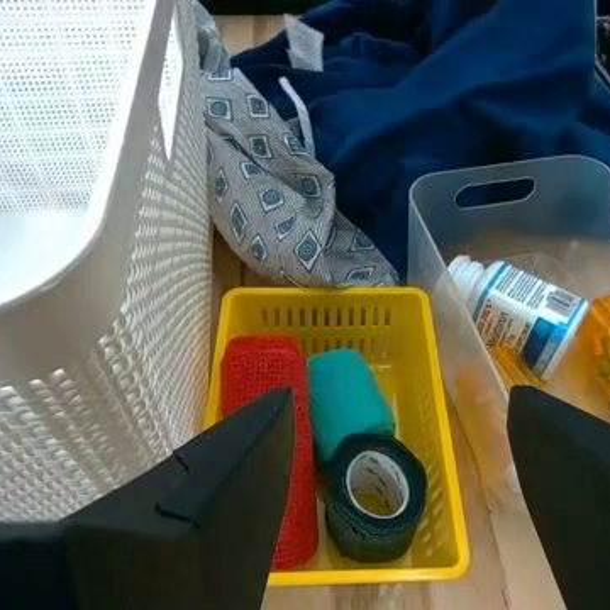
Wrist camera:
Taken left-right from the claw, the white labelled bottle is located 9 centimeters to the right.
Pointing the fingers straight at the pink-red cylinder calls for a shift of 3 centimeters to the left and 11 centimeters down.
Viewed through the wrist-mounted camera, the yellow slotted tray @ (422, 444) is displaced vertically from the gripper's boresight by 10 centimeters down.
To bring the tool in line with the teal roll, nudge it left.
